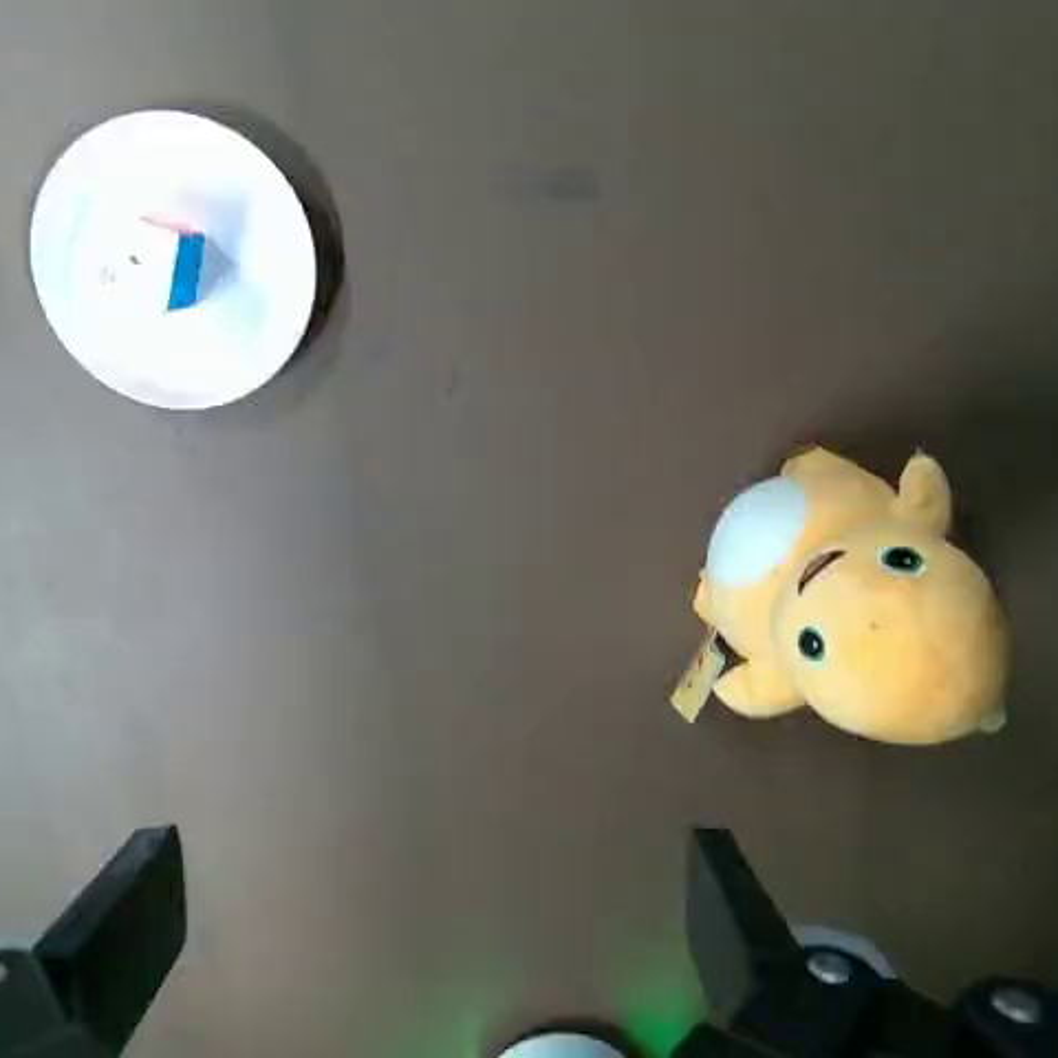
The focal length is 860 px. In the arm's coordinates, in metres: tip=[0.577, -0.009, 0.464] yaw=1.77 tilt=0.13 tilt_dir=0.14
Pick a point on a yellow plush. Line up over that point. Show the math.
Yellow plush: pixel (856, 618)
Where the gripper would land: (484, 455)
Error right in the image ~ 0.183 m
Error up in the image ~ -0.051 m
Image right, in the arm's axes = (cos(yaw), sin(yaw)) = (cos(1.77), sin(1.77)) = (-0.198, 0.980)
Image up, in the arm's axes = (-sin(yaw), cos(yaw)) = (-0.980, -0.198)
Move = error right * image right + error up * image up = 0.183 * (-0.198, 0.980) + (-0.051) * (-0.980, -0.198) = (0.014, 0.189) m
Goal = tip + move = (0.577, -0.009) + (0.014, 0.189) = (0.591, 0.180) m
Distance to move = sqrt(0.014**2 + 0.189**2) = 0.190 m
Already lined up (within 0.02 m)? 0.190 >= 0.02, so no
